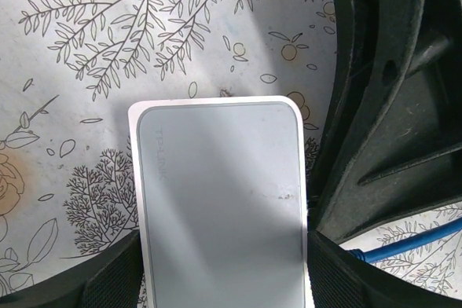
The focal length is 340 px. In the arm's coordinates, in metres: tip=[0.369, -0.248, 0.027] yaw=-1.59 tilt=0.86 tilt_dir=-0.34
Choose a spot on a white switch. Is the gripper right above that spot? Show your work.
White switch: at (221, 203)
Spot straight below the gripper: (228, 233)
Gap right in the picture ≈ -0.007 m
Gap up in the picture ≈ 0.014 m
Picture right, in the arm's axes = (cos(yaw), sin(yaw)) = (cos(-1.59), sin(-1.59)) = (-0.019, -1.000)
Picture up, in the arm's axes = (-sin(yaw), cos(yaw)) = (1.000, -0.019)
Move = gap right × picture right + gap up × picture up = -0.007 × (-0.019, -1.000) + 0.014 × (1.000, -0.019) = (0.014, 0.007) m
New position = tip + move = (0.369, -0.248) + (0.014, 0.007) = (0.383, -0.241) m
Distance to move = √(0.014² + 0.007²) = 0.016 m
Lined up (within 0.02 m)? 0.016 < 0.02, so yes
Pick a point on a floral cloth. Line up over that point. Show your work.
Floral cloth: at (17, 78)
Spot straight below the gripper: (228, 233)
Gap right in the picture ≈ -0.082 m
Gap up in the picture ≈ 0.063 m
Picture right, in the arm's axes = (cos(yaw), sin(yaw)) = (cos(-1.59), sin(-1.59)) = (-0.019, -1.000)
Picture up, in the arm's axes = (-sin(yaw), cos(yaw)) = (1.000, -0.019)
Move = gap right × picture right + gap up × picture up = -0.082 × (-0.019, -1.000) + 0.063 × (1.000, -0.019) = (0.065, 0.081) m
New position = tip + move = (0.369, -0.248) + (0.065, 0.081) = (0.434, -0.167) m
Distance to move = √(0.065² + 0.081²) = 0.104 m
Lined up before the move (within 0.02 m)? 0.104 ≥ 0.02, so no
